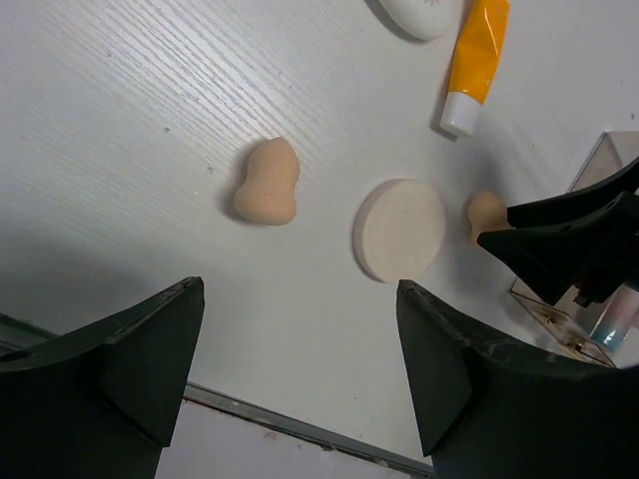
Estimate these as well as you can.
Q1. fingertips to the white cap, forward component along the gripper's pointing direction only?
A1. The white cap lies ahead of the gripper tips, along the gripper axis, by 19.7 cm.

Q2. Determine if the orange tube is positioned left of the end effector.
A2. No

Q3. For alignment with the white cap, would you move the gripper left or right?
A3. To center on the white cap, the arm must translate right.

Q4. Give the distance from the end effector fingertips to the round beige puff at 400,222.
A4. The gap between the jaw tips and the round beige puff at 400,222 is about 18.9 cm.

Q5. The orange tube: how far in front of the fingers, along the direction the hand points?
A5. In the gripper's forward direction, the gap from the tips to the orange tube measures 23.5 cm.

